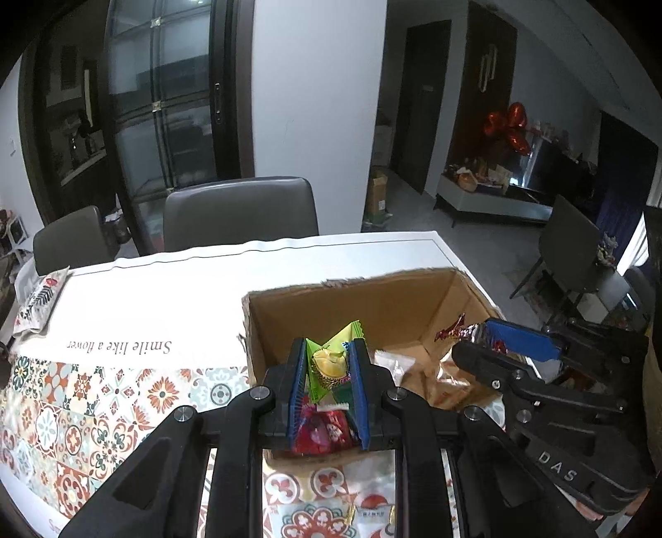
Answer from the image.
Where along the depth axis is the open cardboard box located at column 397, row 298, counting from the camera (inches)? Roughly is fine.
The open cardboard box located at column 397, row 298 appears at a camera distance of 11 inches.
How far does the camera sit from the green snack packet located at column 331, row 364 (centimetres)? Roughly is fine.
Seen from the camera, the green snack packet located at column 331, row 364 lies at a depth of 13 centimetres.
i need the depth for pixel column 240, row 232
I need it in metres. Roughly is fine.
In this image, the depth of pixel column 240, row 232 is roughly 0.55 metres.
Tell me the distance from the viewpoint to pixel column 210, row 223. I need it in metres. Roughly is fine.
Looking through the camera, pixel column 210, row 223 is about 0.53 metres away.
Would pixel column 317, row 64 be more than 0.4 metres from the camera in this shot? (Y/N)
Y
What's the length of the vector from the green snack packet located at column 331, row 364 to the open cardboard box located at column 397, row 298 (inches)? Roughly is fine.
The green snack packet located at column 331, row 364 and the open cardboard box located at column 397, row 298 are 6 inches apart.
